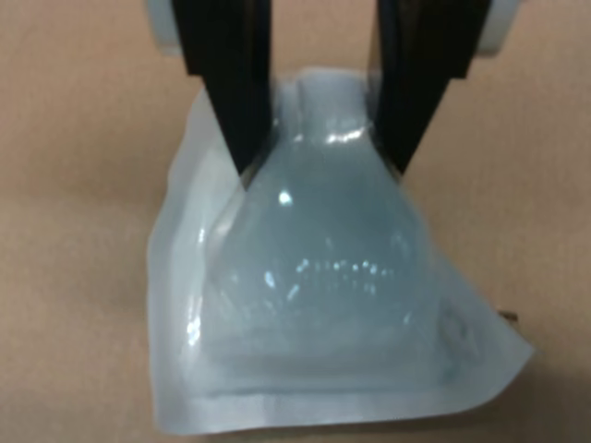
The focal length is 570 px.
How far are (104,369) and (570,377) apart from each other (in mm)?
94

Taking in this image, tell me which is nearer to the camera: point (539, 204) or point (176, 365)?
point (176, 365)

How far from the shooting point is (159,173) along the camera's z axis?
14.1 centimetres

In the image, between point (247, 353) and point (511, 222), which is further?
point (511, 222)

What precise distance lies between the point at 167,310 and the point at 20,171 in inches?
2.29

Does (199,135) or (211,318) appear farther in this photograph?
(199,135)

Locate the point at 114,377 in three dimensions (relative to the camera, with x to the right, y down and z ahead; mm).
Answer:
(-37, 32, 117)

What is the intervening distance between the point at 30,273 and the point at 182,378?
46 mm

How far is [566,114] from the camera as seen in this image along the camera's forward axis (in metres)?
0.147

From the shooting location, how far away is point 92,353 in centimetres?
11.9

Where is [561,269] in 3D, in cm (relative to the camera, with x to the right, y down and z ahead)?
(5.8, 1.1, 12.6)

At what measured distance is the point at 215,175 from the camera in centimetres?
12.8

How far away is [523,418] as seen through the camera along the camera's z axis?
0.111 m

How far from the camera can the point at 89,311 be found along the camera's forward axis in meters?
0.124

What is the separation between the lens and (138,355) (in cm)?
11.8

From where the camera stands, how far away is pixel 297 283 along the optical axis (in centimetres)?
11.0

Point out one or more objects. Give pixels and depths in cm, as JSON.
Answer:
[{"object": "white crinkly packet", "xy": [324, 294], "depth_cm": 10.9}]
